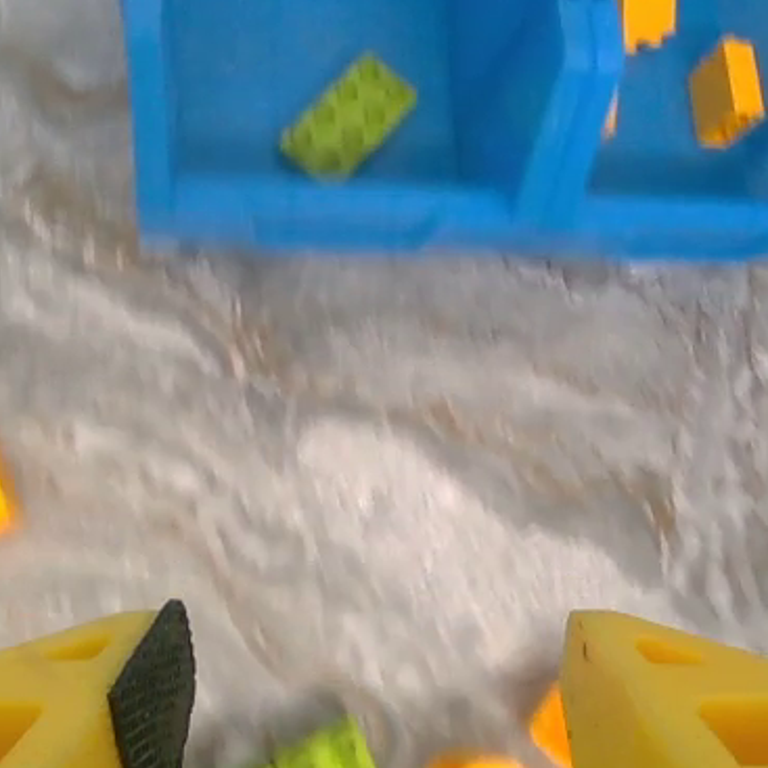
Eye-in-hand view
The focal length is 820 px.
### If the camera stays put, does the central divider at pixel [584, 32] need to go right or left to end up horizontally centred?
left

### Left or right: which way does the central divider at pixel [584, 32] travel to reach the single lime green brick at pixel [350, 116] in this shot?
left

### I need the image direction: is the blue tray at pixel [350, 216] up or down from the central divider at pixel [584, 32] in this shot?
down

### Which is it in the photo: is the central divider at pixel [584, 32] to the left or to the right of the blue tray at pixel [350, 216]?
right

### Is the single lime green brick at pixel [350, 116] less wide than 0.02 m? Reply YES or NO.
NO

